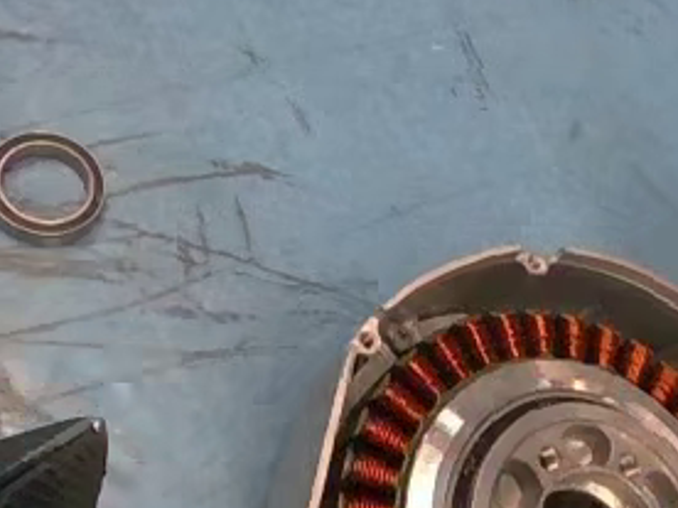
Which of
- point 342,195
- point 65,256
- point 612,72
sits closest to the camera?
point 65,256

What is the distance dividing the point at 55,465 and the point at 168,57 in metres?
0.121

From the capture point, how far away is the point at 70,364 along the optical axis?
0.159m

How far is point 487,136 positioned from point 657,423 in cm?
7.9

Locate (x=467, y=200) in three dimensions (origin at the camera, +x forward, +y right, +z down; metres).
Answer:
(0.203, 0.027, -0.011)

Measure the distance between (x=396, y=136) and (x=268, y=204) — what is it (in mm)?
35

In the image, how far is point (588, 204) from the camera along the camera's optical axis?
21.5 cm

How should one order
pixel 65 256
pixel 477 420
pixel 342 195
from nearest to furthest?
1. pixel 477 420
2. pixel 65 256
3. pixel 342 195

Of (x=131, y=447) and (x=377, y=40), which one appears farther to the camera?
(x=377, y=40)

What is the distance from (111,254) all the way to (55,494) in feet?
0.288

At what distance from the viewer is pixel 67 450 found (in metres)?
0.090

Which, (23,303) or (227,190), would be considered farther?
(227,190)

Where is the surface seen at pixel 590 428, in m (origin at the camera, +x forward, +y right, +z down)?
(0.152, 0.040, 0.028)

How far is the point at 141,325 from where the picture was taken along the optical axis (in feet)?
0.545

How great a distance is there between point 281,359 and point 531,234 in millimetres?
65

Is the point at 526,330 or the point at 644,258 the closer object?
the point at 526,330

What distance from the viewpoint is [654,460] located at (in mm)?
153

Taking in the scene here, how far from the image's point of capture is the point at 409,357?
0.489ft

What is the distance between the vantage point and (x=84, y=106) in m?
0.181

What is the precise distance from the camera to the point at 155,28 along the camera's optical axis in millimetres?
195

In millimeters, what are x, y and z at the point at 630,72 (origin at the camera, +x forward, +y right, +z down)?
(239, 70, -44)

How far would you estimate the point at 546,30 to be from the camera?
235 mm

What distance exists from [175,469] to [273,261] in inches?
1.74
